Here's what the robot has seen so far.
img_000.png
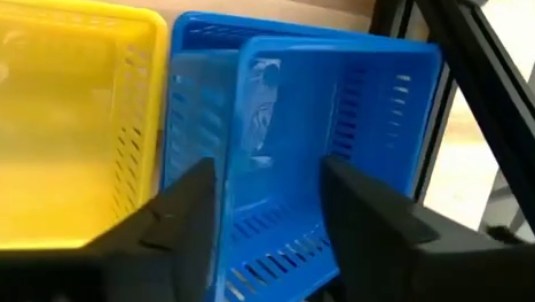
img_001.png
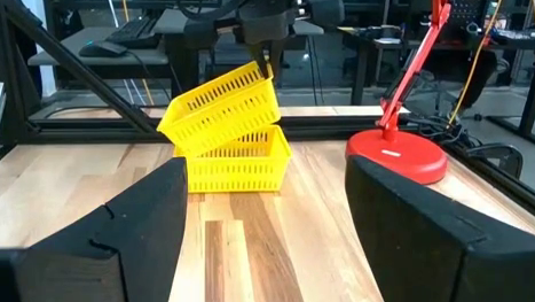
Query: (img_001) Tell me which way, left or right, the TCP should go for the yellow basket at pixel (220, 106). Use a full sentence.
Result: For alignment with the yellow basket at pixel (220, 106), the direction of travel is left.
